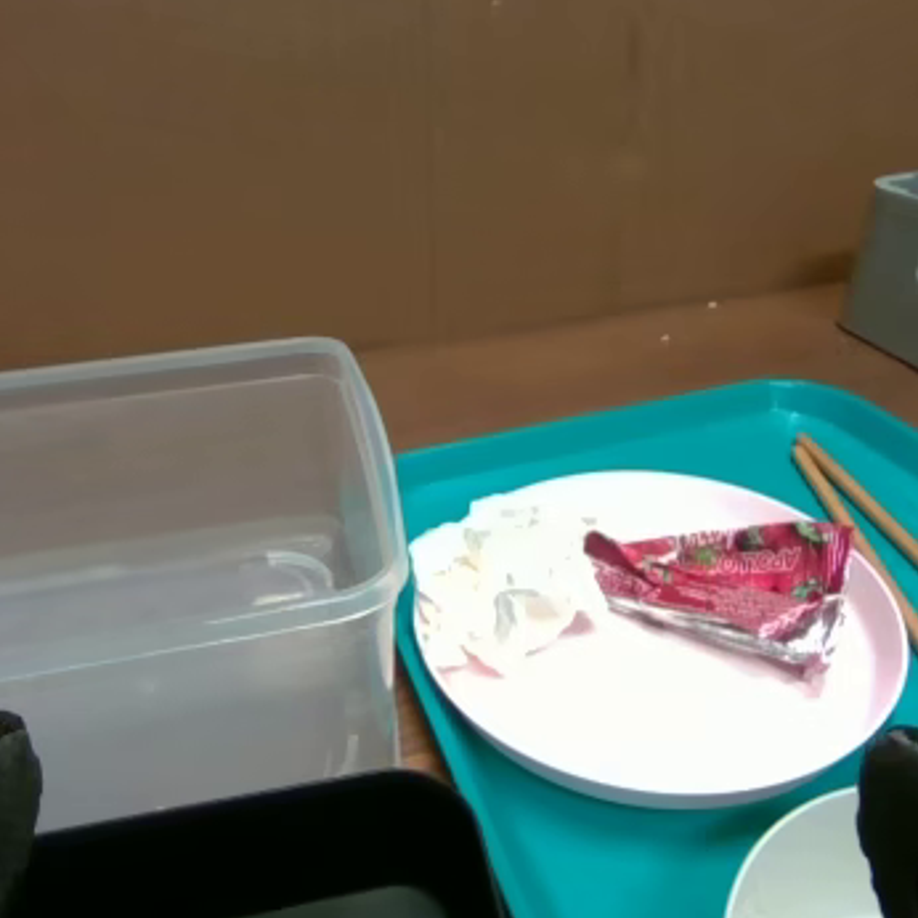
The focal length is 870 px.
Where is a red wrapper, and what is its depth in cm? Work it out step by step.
Position in the image: (744, 587)
Edge pixels: (608, 596), (839, 596)
Size in pixels = 839 - 608 = 231 px
Actual size ≈ 8.5 cm
Depth = focal length * actual size / size in pixels = 870 * 8.5 / 231 = 32.0 cm
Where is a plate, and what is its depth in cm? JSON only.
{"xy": [654, 720], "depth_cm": 30.6}
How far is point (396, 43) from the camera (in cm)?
52.7
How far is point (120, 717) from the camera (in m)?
0.228
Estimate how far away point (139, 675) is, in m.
0.220
